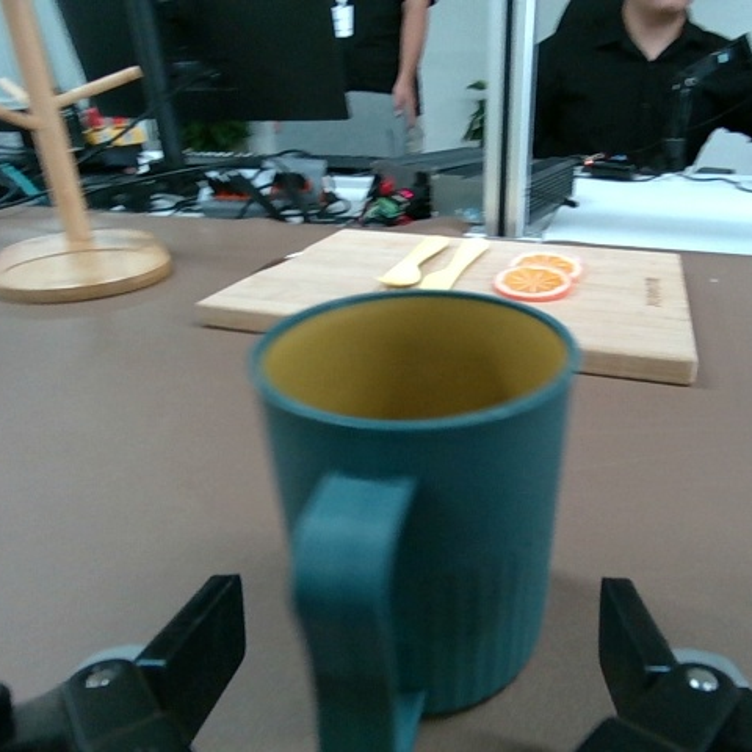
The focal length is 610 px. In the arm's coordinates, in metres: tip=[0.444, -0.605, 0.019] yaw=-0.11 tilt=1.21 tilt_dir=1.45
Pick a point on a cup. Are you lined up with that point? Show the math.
Cup: at (470, 470)
Spot straight below the gripper: (423, 676)
Gap right in the image: about 0.011 m
Gap up in the image: about -0.013 m (measured parallel to the ground, though from here the point appears above the landing spot)
Image right, in the arm's axes = (cos(yaw), sin(yaw)) = (cos(-0.11), sin(-0.11)) = (0.994, -0.110)
Image up, in the arm's axes = (-sin(yaw), cos(yaw)) = (0.110, 0.994)
Move = gap right * image right + gap up * image up = 0.011 * (0.994, -0.110) + (-0.013) * (0.110, 0.994) = (0.010, -0.014) m
New position = tip + move = (0.444, -0.605) + (0.010, -0.014) = (0.454, -0.619) m
Length of the move = sqrt(0.010^2 + (-0.014)^2) = 0.017 m
Lined up (within 0.02 m)? 0.017 < 0.02, so yes
